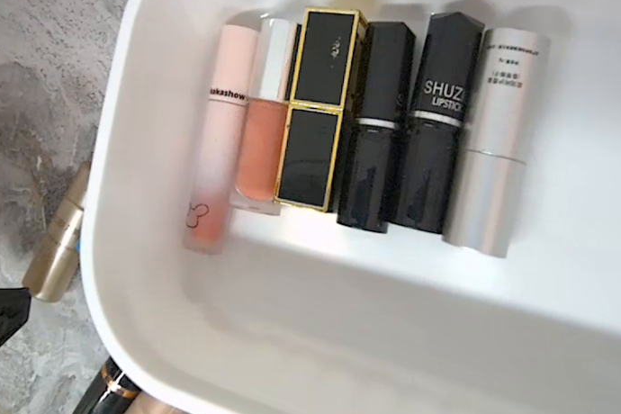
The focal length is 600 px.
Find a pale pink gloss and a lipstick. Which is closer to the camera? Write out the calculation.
Pale pink gloss: pixel (226, 102), depth ≈ 25.7 cm
Lipstick: pixel (490, 173), depth ≈ 20.8 cm
Compare the depths: 20.8 < 25.7
Closer to the camera: lipstick
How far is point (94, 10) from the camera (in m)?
0.320
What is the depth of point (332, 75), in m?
0.232
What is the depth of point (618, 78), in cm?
21.3
